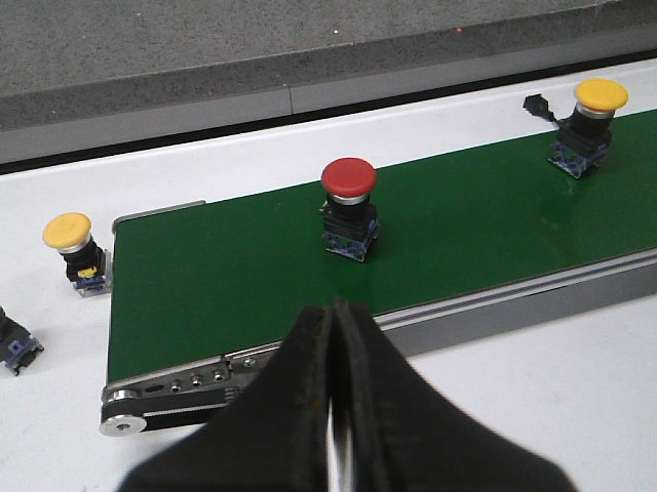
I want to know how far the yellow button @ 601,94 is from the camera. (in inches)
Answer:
15.0in
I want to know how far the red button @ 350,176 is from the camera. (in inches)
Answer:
13.5in
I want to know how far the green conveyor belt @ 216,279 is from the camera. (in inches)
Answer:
15.1in
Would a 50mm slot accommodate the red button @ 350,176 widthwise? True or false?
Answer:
True
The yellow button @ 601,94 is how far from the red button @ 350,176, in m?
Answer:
0.202m
